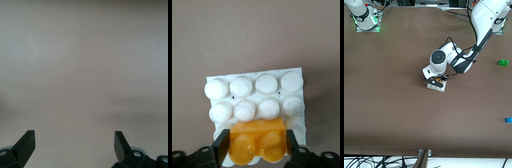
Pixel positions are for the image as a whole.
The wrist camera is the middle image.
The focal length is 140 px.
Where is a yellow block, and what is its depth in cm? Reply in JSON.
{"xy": [258, 142], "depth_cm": 15.5}
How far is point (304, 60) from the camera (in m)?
0.187
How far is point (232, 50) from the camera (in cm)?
18.6
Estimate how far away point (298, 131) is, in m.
0.180
